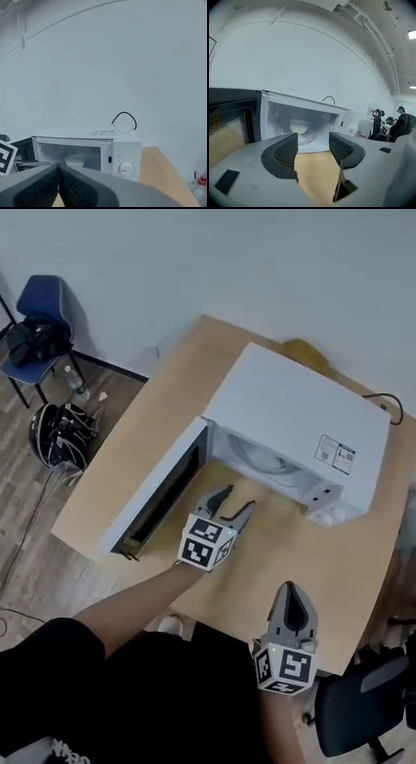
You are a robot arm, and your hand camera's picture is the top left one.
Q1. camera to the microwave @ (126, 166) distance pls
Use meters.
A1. 0.267 meters from the camera.

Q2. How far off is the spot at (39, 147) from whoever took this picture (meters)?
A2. About 0.350 meters from the camera.

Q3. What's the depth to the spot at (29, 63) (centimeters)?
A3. Close to 94.4 centimeters.

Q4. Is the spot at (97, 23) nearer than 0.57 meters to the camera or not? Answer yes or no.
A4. No.

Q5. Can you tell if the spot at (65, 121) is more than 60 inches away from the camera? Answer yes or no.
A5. No.

